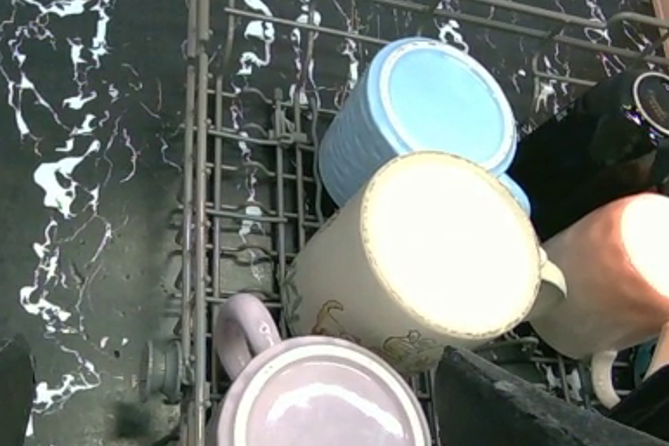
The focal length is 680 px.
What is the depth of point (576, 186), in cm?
44.6
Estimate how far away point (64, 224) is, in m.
0.412
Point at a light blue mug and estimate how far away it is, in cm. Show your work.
Pixel: (422, 98)
Edge pixels: (336, 121), (514, 124)
Span in pixels = √((514 - 336)² + (124 - 121)²) = 178 px
Physical span ≈ 10.7 cm
Distance from the camera = focal length × physical span / span in pixels = 680 × 10.7 / 178 = 40.9 cm
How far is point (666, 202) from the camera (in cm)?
40.9
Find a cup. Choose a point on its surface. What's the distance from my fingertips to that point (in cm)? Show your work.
Where the fingertips would meet: at (230, 354), depth ≈ 14.9 cm
Cup: at (318, 445), depth ≈ 30.0 cm
Ahead = object depth - fingertip depth = 30.0 - 14.9 = 15.1 cm
Right of the fingertips ≈ 3.7 cm
Down from the fingertips ≈ 5.9 cm
Distance = √(ahead² + right² + down²) = √(15.1² + 3.7² + 5.9²) = 16.6 cm
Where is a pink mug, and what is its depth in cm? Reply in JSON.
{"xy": [642, 264], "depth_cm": 38.4}
